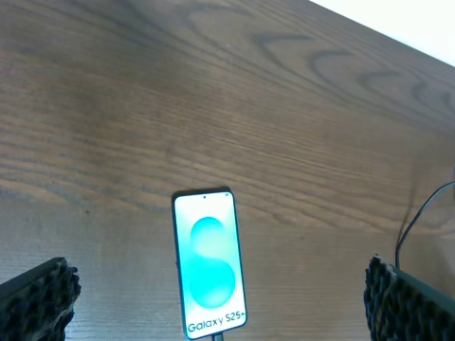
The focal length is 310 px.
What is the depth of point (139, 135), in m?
0.343
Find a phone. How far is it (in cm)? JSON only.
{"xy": [208, 247], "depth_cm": 35.0}
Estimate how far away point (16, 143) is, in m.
0.293
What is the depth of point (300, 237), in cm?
41.3
